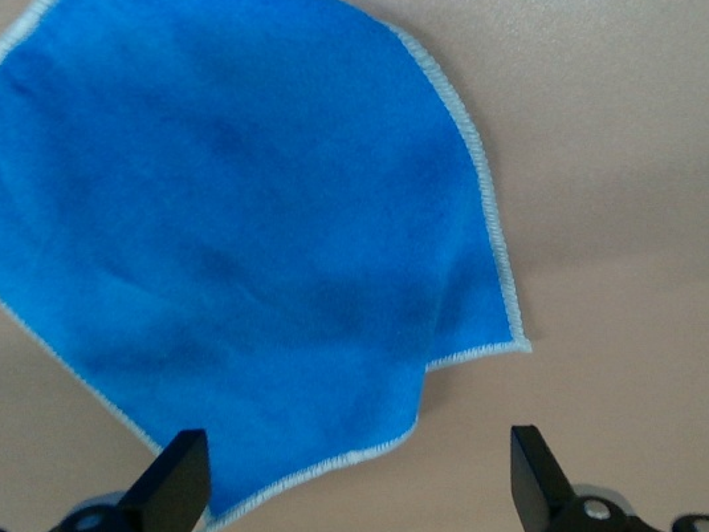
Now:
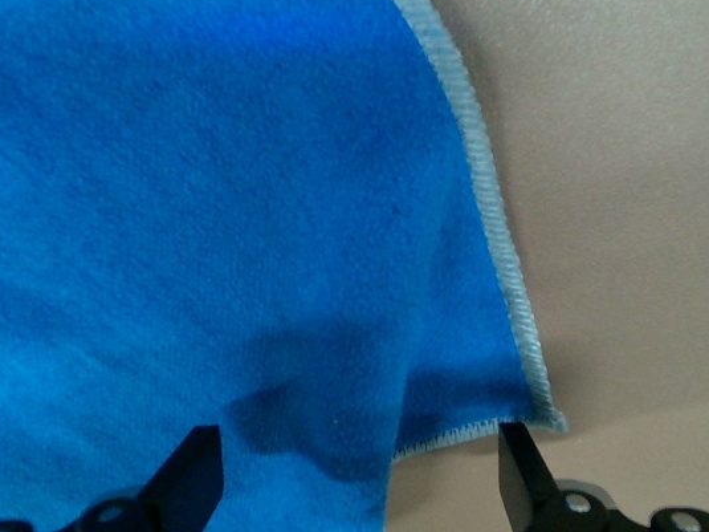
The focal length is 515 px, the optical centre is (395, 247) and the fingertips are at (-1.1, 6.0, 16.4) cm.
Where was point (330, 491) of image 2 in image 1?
[389, 378]
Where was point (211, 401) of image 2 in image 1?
[316, 326]
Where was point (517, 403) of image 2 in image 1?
[502, 334]
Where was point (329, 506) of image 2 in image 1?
[388, 387]
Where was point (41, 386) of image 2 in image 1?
[214, 311]
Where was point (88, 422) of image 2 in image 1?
[237, 337]
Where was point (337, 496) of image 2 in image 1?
[392, 381]
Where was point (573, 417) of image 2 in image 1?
[534, 342]
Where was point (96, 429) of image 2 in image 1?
[241, 341]
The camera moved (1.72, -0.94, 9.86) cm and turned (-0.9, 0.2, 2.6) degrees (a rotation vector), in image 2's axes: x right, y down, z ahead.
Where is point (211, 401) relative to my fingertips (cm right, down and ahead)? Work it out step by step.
Match in image 1: (316, 326)
Lens distortion: small
Without the rotation = (316, 326) rotated by (0.9, -0.2, -2.6) degrees = (318, 321)
Parallax in x = 318 − 211 = 107 px
Pixels from centre = 318 − 395 = -77 px
Depth = (focal length × move right − pixels from centre × move ahead) ÷ parallax = (515 × 1.72 − (-77) × 9.86) ÷ 107 = (885.8 − (-759.22)) ÷ 107 = 1645.02 ÷ 107 = 15.4 cm
Right of the camera = (x − centre x) × depth ÷ focal length = (211 − 395) × 15.4 ÷ 515 = -5.5 cm
Down from the camera = (y − centre y) × depth ÷ focal length = (401 − 247) × 15.4 ÷ 515 = 4.6 cm
Offset = (right, down, depth) − fingertips = (-5.5, 4.6, 15.4) − (-1.1, 6.0, 16.4) = (-4.4, -1.4, -1.0) cm
If I closed now, would that point be between the fingertips? maybe
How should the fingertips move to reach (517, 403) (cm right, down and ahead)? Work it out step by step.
Match in image 1: (502, 334)
Lens distortion: small
Without the rotation = (502, 334) rotated by (0.9, -0.2, -2.6) degrees = (504, 321)
Parallax in y = 321 − 403 = -82 px
Pixels from centre = 321 − 247 = 74 px
Depth = (focal length × move down − pixels from centre × move ahead) ÷ parallax = (515 × (-0.94) − 74 × 9.86) ÷ (-82) = (-484.1 − 729.64) ÷ (-82) = -1213.74 ÷ (-82) = 14.8 cm
Right of the camera = (x − centre x) × depth ÷ focal length = (517 − 395) × 14.8 ÷ 515 = 3.5 cm
Down from the camera = (y − centre y) × depth ÷ focal length = (403 − 247) × 14.8 ÷ 515 = 4.5 cm
Offset = (right, down, depth) − fingertips = (3.5, 4.5, 14.8) − (-1.1, 6.0, 16.4) = (4.6, -1.5, -1.6) cm
If I closed now, would that point be between the fingertips? maybe
